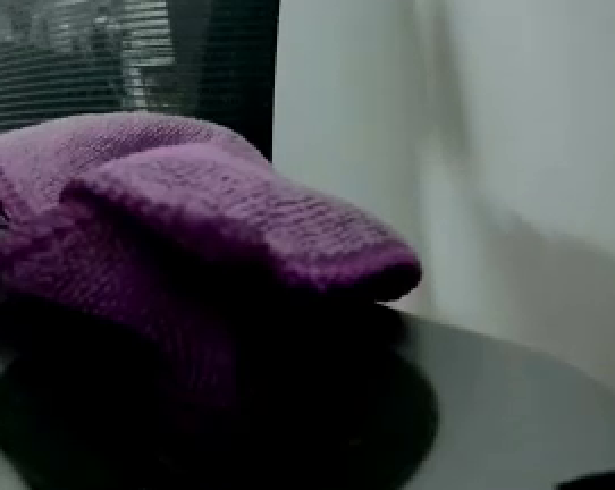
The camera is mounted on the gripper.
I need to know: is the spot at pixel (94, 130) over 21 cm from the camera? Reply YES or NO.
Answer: NO.
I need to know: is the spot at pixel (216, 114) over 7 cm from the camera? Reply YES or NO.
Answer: YES.
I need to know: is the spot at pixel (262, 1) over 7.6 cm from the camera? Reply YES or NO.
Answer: YES.
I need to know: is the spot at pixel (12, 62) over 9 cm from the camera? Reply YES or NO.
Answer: YES.
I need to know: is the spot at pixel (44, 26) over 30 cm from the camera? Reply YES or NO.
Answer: NO.
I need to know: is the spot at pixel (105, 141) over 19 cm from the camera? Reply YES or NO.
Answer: NO.
